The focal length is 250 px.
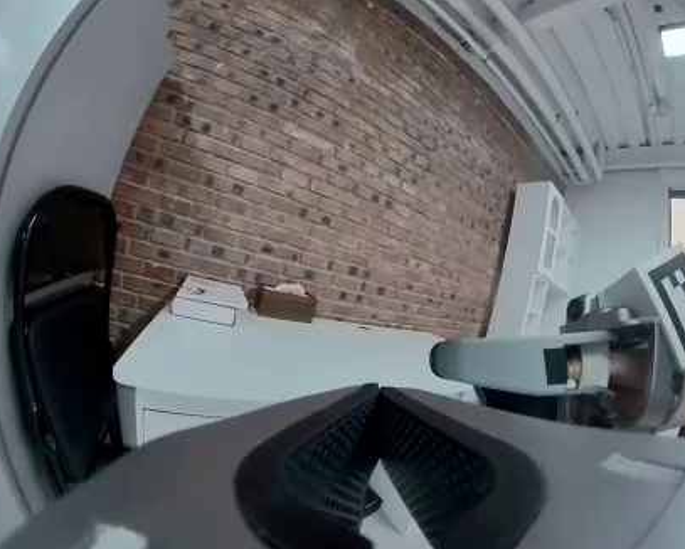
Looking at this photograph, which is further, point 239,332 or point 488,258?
point 488,258

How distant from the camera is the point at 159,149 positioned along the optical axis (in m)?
0.761

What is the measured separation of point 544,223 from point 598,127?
169.4 cm

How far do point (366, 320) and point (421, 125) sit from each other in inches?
43.27

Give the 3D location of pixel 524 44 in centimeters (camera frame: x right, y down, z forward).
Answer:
(105.5, -141.0, 96.3)

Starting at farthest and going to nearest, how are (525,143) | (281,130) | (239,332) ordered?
1. (525,143)
2. (281,130)
3. (239,332)

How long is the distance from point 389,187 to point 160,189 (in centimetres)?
96.9

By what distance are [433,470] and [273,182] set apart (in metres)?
1.030

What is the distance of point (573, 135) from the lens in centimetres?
160.7

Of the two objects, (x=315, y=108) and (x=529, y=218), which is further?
(x=529, y=218)

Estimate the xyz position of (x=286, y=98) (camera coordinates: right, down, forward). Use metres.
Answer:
(-0.247, -0.719, 0.921)

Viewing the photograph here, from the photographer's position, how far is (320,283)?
110.4 centimetres

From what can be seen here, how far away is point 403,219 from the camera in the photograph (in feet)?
4.110

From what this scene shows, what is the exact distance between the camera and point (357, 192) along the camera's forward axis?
1.121 meters

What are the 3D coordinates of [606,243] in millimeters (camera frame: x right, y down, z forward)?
(2630, -294, 1747)

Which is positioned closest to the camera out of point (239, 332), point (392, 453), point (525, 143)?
point (392, 453)

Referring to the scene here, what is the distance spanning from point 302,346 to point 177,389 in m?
0.391

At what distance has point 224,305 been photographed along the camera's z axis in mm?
679

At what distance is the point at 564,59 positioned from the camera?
3.819ft

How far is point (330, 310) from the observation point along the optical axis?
1.144 metres

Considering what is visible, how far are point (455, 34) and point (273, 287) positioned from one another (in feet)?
6.360

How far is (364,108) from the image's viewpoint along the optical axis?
1072 mm
